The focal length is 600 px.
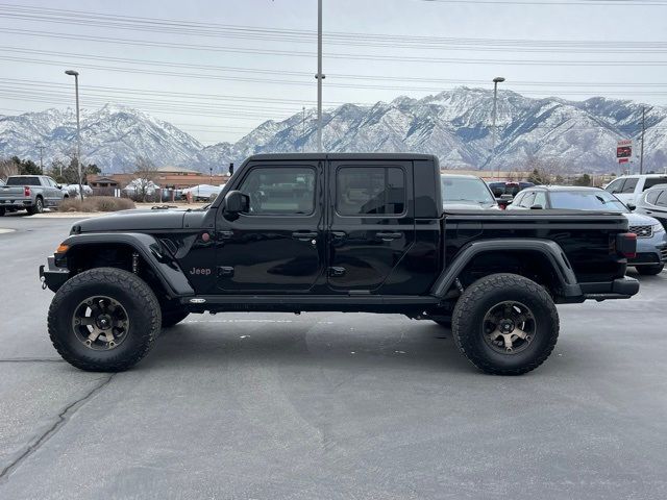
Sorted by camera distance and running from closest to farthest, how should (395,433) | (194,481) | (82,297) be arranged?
(194,481) → (395,433) → (82,297)

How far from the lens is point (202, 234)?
218 inches

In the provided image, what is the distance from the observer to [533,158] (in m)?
69.1

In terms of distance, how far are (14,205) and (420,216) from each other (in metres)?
27.0

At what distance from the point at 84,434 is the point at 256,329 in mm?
3197

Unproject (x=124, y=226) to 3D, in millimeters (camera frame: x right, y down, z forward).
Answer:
(-1957, -220, 5637)

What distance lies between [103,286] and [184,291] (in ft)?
2.31

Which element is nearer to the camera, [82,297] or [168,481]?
[168,481]

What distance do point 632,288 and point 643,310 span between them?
3.22 m

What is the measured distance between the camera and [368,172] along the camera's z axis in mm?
5664

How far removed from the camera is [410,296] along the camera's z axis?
5.59m

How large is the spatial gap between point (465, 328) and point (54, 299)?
3675 millimetres

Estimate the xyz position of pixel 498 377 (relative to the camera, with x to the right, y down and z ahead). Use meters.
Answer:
(1.48, 1.15, 5.41)

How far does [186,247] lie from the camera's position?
556 centimetres

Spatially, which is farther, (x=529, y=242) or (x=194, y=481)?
(x=529, y=242)

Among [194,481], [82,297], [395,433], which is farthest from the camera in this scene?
[82,297]

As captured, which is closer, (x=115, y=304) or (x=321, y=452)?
(x=321, y=452)

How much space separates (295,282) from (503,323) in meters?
1.93

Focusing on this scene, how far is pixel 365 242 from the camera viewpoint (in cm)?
551

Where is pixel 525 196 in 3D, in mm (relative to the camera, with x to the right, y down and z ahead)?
(4315, -1204, 13508)

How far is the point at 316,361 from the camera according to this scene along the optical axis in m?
5.86

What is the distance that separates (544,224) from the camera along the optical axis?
5488mm

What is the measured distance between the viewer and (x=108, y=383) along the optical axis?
5.18 metres
